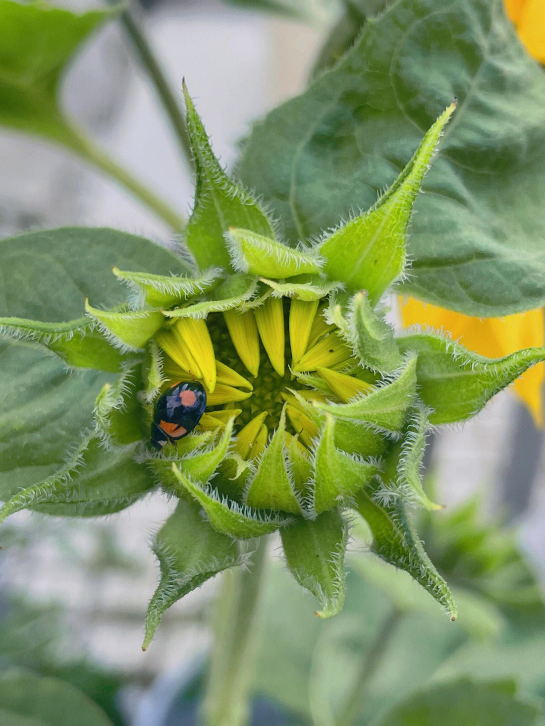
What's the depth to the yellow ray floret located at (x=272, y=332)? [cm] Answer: 11.3 cm
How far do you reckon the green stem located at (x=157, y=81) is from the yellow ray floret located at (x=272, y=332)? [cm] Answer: 5.8 cm
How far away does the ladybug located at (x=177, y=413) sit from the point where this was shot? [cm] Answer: 10.5 cm
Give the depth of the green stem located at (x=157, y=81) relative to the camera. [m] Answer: 0.154 m
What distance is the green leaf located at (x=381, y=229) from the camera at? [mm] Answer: 106 mm
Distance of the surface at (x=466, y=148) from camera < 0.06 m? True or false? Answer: False
